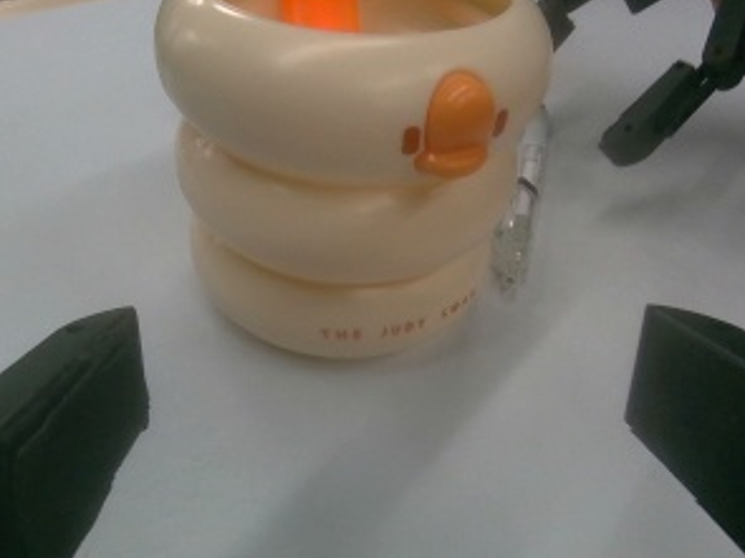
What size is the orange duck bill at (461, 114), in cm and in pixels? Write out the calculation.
Actual size ≈ 2.1 cm
Edge pixels: (448, 176), (471, 73)
Apparent size = √((471 − 448)² + (176 − 73)²) = 106 px
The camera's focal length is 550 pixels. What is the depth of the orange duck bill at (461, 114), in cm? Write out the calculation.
Distance = focal length × actual size ÷ apparent size = 550 × 2.1 ÷ 106 = 10.9 cm
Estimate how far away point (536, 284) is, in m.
0.210
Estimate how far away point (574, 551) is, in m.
0.142
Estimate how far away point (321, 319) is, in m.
0.157
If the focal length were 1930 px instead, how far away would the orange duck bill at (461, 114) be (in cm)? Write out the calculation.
Distance = focal length × actual size ÷ apparent size = 1930 × 2.1 ÷ 106 = 38.2 cm
